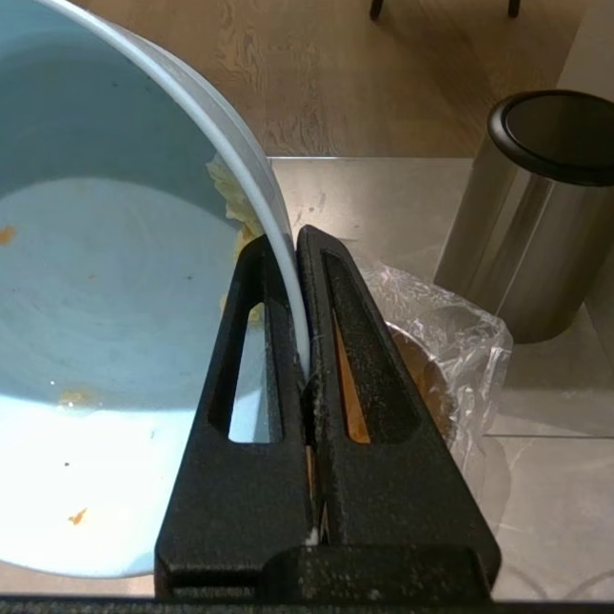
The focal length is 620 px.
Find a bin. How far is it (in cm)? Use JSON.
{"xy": [568, 155], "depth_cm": 73.2}
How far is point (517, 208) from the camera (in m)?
0.770
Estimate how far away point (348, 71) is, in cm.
148.1
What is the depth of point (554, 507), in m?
0.761
